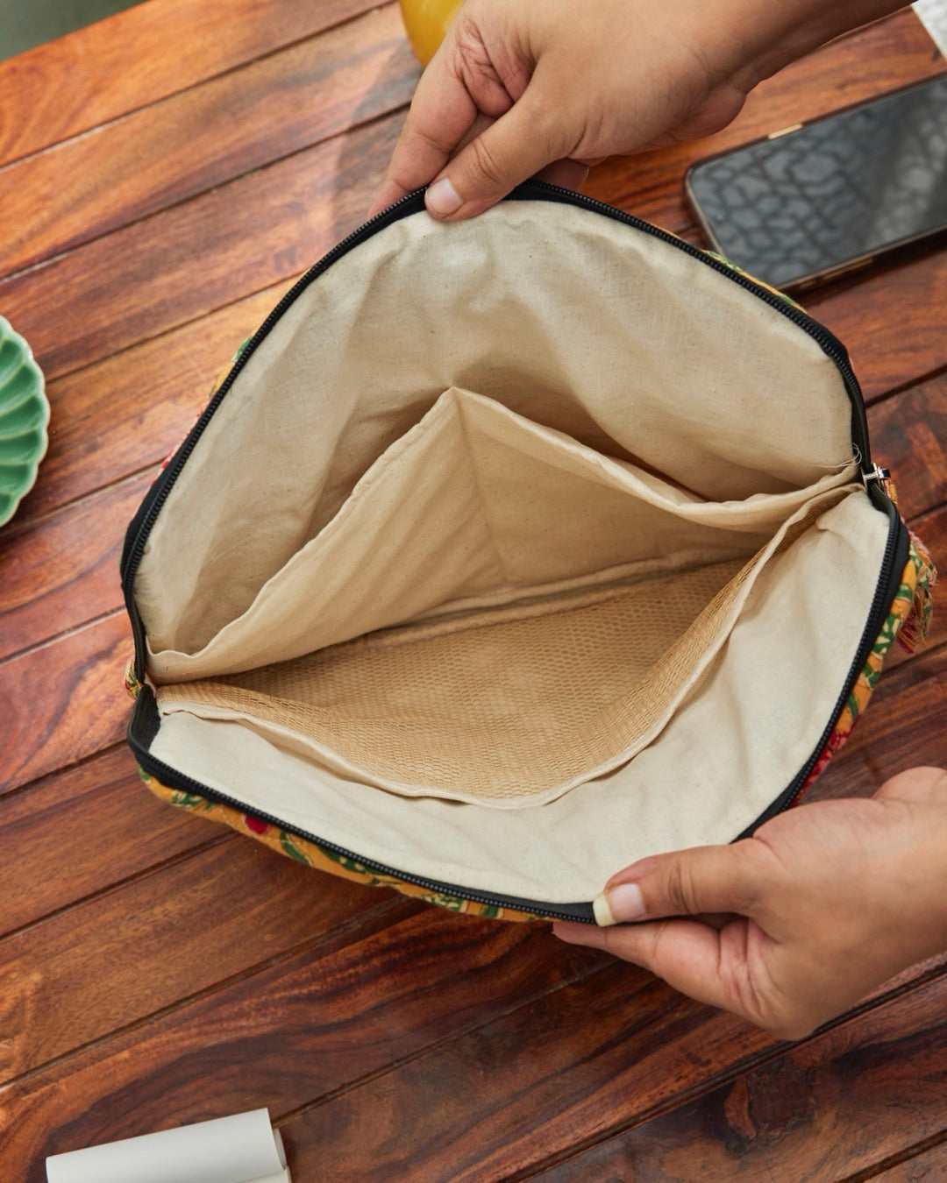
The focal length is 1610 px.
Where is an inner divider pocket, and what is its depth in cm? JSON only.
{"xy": [475, 534], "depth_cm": 56.8}
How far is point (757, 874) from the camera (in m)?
0.433
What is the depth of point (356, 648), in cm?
57.6
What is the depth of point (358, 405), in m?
0.515
